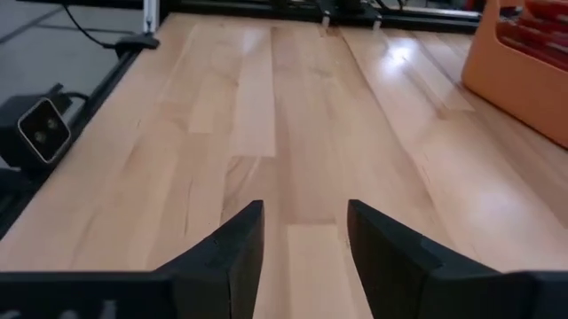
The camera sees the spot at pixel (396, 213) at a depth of 0.244m.
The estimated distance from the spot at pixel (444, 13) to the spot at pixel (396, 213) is 0.621m.
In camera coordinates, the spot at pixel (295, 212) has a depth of 0.236m.
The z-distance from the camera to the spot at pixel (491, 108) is 0.391m.
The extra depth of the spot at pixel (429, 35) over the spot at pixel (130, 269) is 0.402m.
